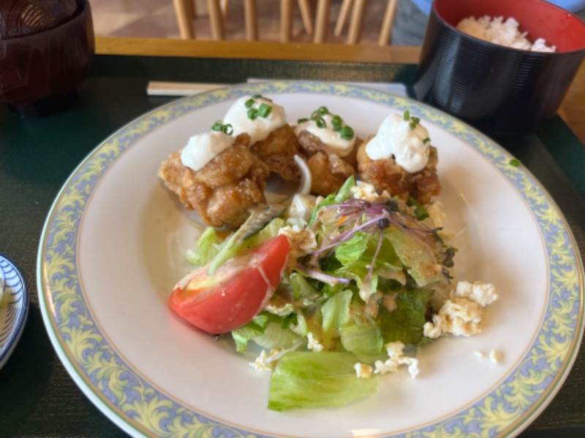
What's the distance to the green salad at pixel (x=342, y=293) from the camera position, in cm? Roughly is fine. Answer in a sentence.
Answer: The distance between the lens and the green salad at pixel (x=342, y=293) is 31 cm.
Who's closer to the camera, the fried chicken piece at pixel (x=219, y=185) or the crumbled tofu at pixel (x=455, y=319)? Answer in a sentence.
Answer: In the depth comparison of the fried chicken piece at pixel (x=219, y=185) and the crumbled tofu at pixel (x=455, y=319), the closer one is the crumbled tofu.
which is deeper the point at (x=312, y=56) or the point at (x=311, y=234)
Answer in a sentence.
Answer: Between the point at (x=312, y=56) and the point at (x=311, y=234), the one lying at greater depth is the point at (x=312, y=56).
Estimate the camera's range to the point at (x=429, y=60). Answer in cm. Roughly is fine. Answer in a sentence.
Answer: From the lens, the point at (x=429, y=60) is about 43 cm away.
Need depth of the red tomato wedge at pixel (x=232, y=287) from the camera. Answer in cm. Roughly is fine. Answer in a sentence.
Answer: In this image, the depth of the red tomato wedge at pixel (x=232, y=287) is roughly 30 cm.
Along the viewing direction, how far away is the point at (x=531, y=84), in cm? Roughly is fine. Answer in a sentence.
Answer: The camera depth at the point at (x=531, y=84) is 40 cm.
